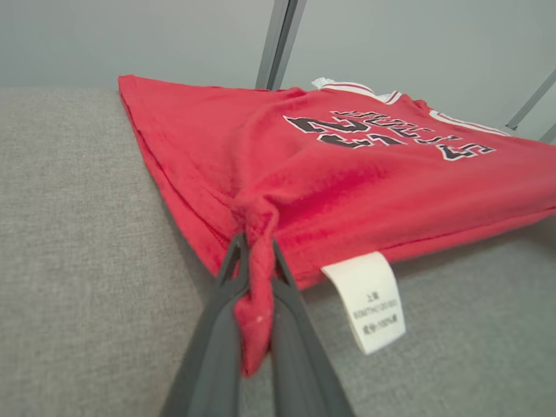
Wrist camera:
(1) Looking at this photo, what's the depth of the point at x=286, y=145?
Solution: 18.5 centimetres
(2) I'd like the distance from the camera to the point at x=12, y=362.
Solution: 9.2 centimetres
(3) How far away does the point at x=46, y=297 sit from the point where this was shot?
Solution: 11.0 centimetres
